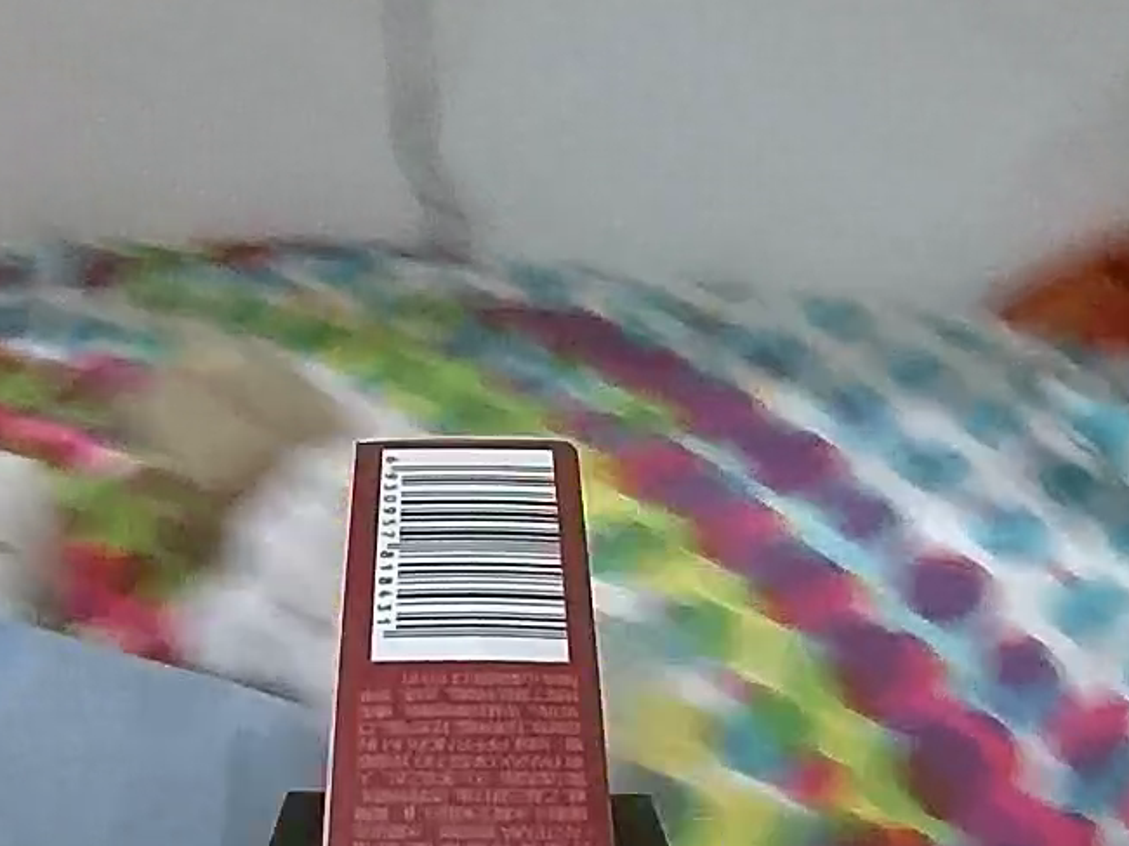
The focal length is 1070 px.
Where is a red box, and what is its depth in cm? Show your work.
Position in the image: (466, 766)
Endpoints: (334, 712), (601, 712)
Apparent span = 601 - 334 = 267 px
Physical span: about 2.9 cm
Depth = focal length * physical span / apparent span = 1070 * 2.9 / 267 = 11.6 cm
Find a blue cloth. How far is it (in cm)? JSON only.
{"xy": [99, 798], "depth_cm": 17.7}
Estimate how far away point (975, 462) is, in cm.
29.7
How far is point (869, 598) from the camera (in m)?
0.262
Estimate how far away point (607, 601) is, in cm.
26.7
